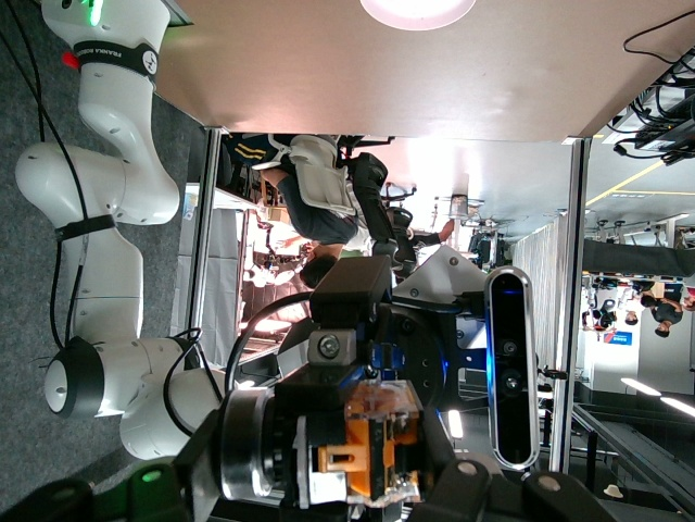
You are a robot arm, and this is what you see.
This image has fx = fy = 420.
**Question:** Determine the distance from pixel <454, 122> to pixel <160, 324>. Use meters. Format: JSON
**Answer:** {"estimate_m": 1.149}

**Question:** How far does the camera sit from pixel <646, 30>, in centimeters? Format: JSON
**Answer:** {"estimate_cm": 74.1}

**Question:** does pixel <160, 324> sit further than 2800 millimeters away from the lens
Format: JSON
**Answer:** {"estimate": false}

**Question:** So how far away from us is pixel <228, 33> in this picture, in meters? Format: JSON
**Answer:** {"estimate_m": 0.851}

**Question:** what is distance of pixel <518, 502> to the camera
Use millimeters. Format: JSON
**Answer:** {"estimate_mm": 103}

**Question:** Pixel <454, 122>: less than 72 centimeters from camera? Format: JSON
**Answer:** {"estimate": false}

